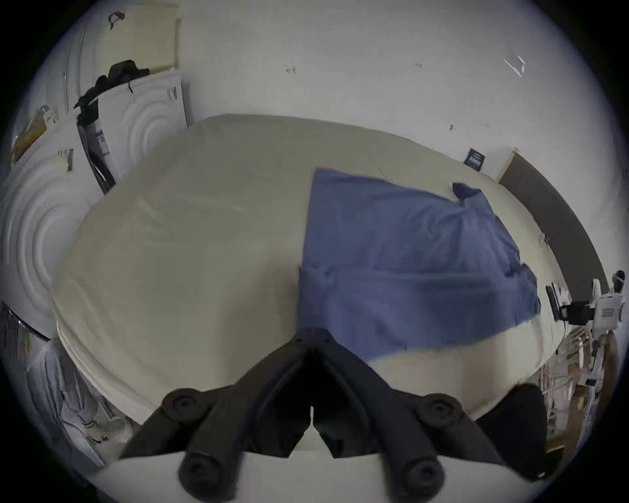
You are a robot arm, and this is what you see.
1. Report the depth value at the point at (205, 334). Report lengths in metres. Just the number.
0.183
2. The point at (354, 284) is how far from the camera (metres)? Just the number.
0.245
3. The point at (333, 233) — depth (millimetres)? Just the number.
295
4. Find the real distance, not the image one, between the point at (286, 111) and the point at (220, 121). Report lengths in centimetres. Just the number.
37.5
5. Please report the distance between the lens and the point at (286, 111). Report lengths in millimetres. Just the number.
846
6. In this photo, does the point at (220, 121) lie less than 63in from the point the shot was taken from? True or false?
true
